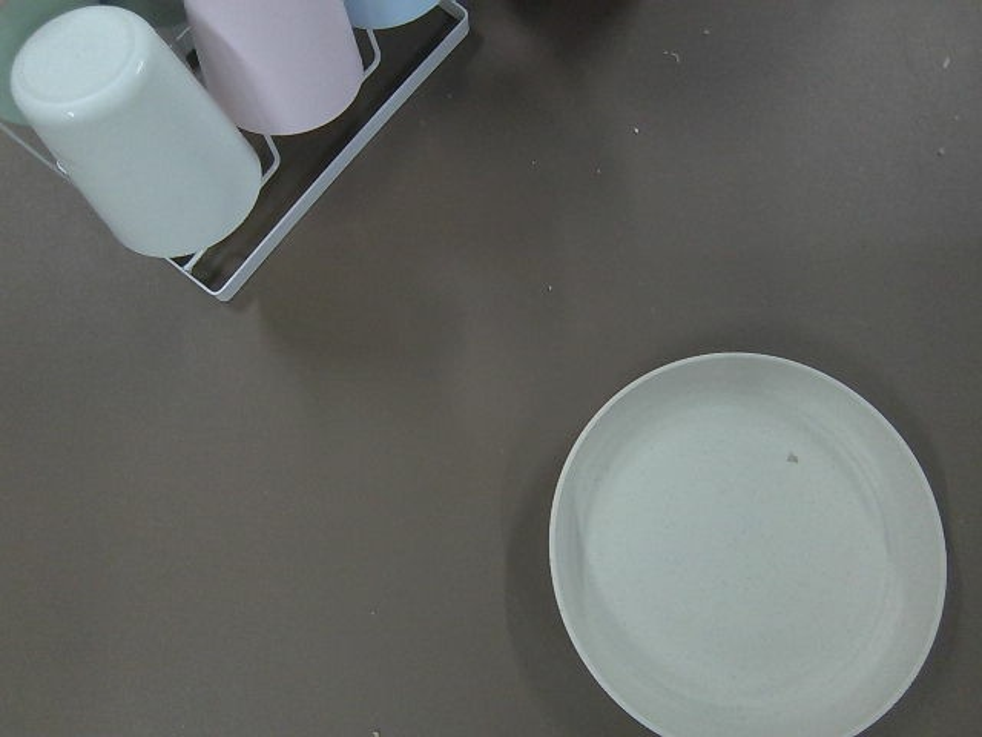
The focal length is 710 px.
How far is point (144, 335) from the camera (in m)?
0.41
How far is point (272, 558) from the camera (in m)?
0.39
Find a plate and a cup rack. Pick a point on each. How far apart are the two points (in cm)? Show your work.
Plate: pixel (751, 544), depth ≈ 37.9 cm
Cup rack: pixel (232, 277), depth ≈ 40.6 cm
Offset in the image plane ≈ 32.0 cm
Depth offset = 40.6 − 37.9 = 2.7 cm
Straight-line distance = √(offset in the image plane² + depth offset²) = √(32.0² + 2.7²) = 32.1 cm
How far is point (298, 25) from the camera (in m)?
0.30
